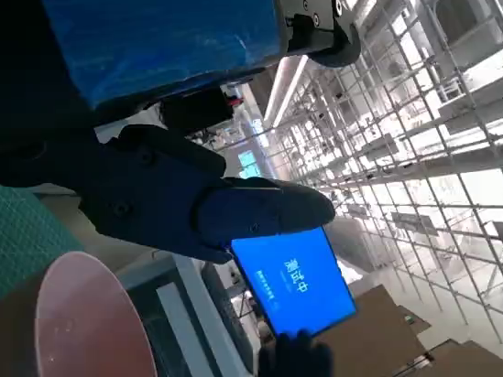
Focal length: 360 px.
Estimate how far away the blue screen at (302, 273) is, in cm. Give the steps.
Real size: about 30.1 cm
Opposite edges: (254, 296), (336, 259)
Apparent size = sqrt((336 - 254)^2 + (296 - 259)^2) = 90 px
Distance = focal length * real size / apparent size = 360 * 30.1 / 90 = 120.4 cm
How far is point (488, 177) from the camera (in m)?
3.666
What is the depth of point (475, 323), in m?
4.439
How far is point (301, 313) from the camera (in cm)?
118.0
